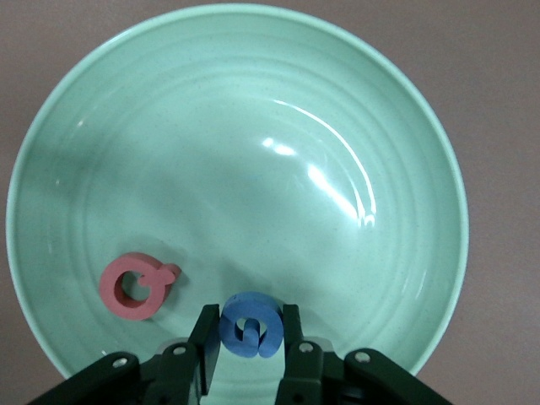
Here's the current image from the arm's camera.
Prompt: How wide does the blue letter at pixel (250, 325) measure?
Response: around 0.028 meters

Prompt: Say the depth of the mint green plate.
Response: around 0.155 meters

Prompt: How far would I have to move to get from the pink letter at pixel (134, 287) to the mint green plate at pixel (253, 153) in a straight line?
Response: around 0.089 meters

Prompt: depth from camera for the pink letter at pixel (134, 287)
Response: around 0.162 meters

